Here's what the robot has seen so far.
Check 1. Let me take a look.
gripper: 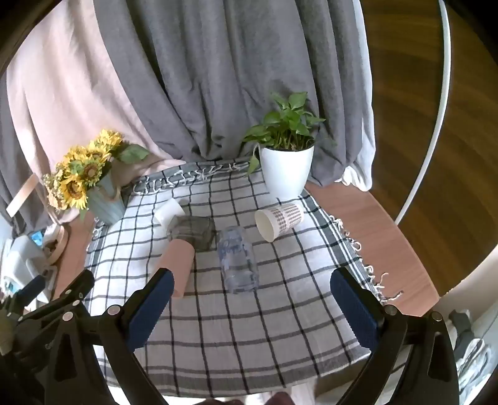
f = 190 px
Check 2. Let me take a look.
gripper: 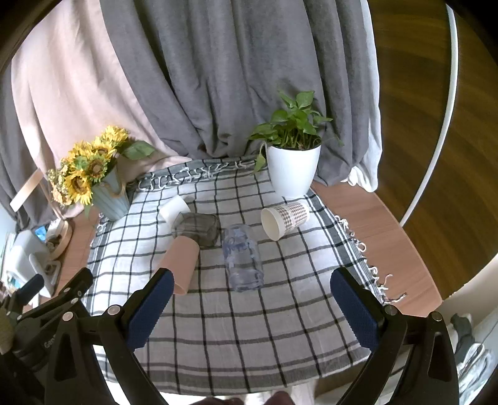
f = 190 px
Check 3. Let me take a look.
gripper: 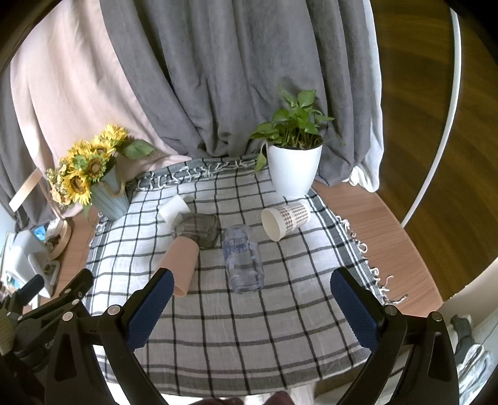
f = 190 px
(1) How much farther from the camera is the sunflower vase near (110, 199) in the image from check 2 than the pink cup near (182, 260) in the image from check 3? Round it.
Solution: 12 centimeters
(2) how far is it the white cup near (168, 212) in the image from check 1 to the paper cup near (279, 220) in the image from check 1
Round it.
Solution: Roughly 26 centimeters
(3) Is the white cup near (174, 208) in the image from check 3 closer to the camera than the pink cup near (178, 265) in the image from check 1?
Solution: No
